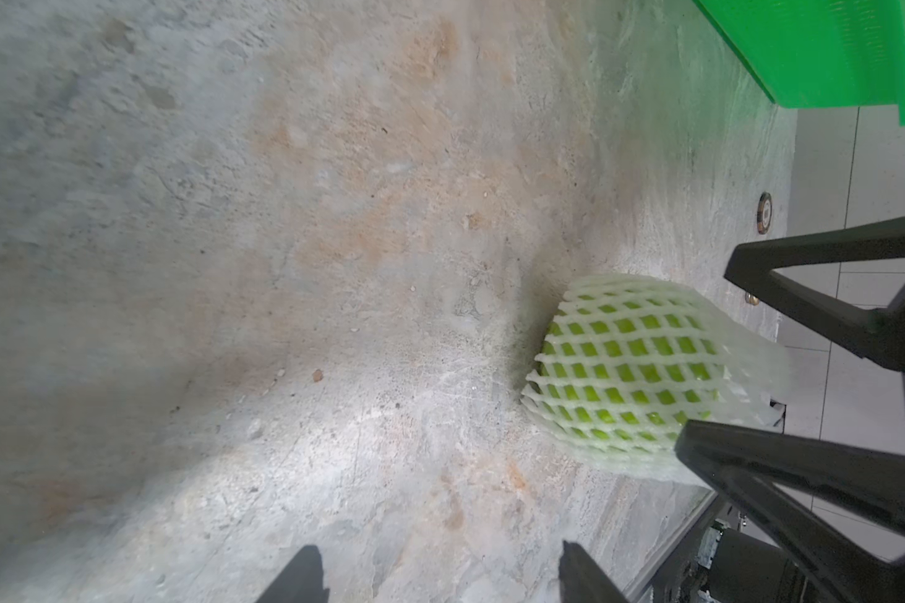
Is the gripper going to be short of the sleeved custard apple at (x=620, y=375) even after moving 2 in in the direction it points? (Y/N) Y.
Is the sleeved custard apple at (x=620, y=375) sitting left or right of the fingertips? Right.
